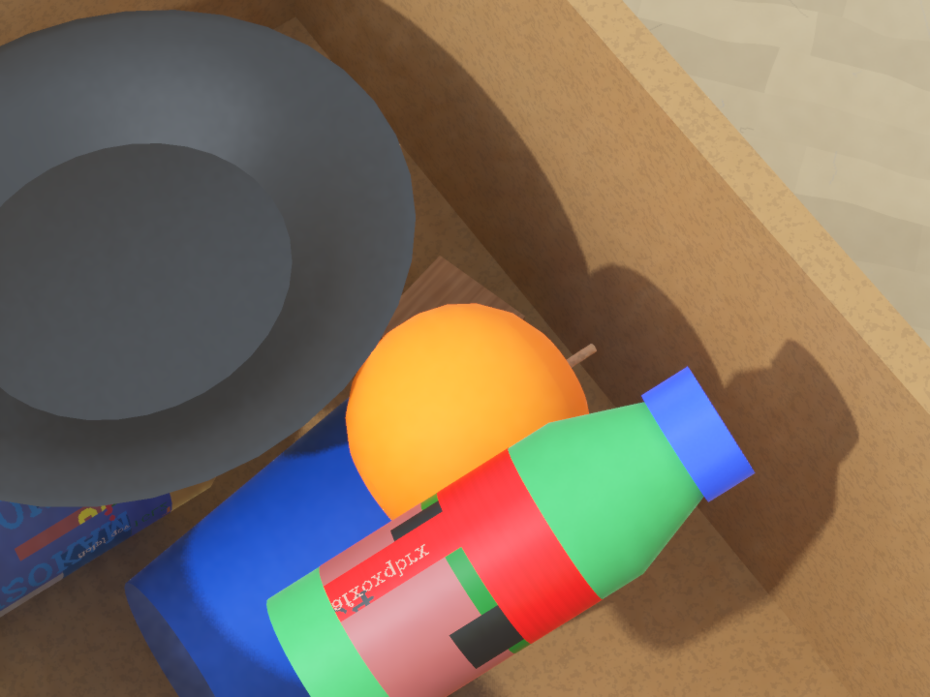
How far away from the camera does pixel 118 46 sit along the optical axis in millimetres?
795

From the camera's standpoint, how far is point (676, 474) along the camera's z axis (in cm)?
67.0

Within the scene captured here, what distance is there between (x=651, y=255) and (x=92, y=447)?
0.524 ft

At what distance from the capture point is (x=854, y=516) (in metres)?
0.75

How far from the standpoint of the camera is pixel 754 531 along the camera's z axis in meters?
0.82

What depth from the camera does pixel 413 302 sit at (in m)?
0.84

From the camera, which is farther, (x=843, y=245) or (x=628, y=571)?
(x=843, y=245)

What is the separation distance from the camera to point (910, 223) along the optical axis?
89.8 centimetres

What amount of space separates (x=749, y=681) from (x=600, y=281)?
0.12 meters

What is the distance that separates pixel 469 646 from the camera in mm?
670

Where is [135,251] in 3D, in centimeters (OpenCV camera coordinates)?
(-8.9, -2.6, 76.9)

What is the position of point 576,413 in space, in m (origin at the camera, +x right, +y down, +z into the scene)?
(0.028, 0.016, 0.714)

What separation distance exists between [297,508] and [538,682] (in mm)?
103

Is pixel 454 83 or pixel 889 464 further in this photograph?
pixel 454 83

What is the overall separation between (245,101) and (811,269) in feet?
0.58

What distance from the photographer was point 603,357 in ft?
2.78

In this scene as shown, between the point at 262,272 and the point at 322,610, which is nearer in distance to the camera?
the point at 322,610
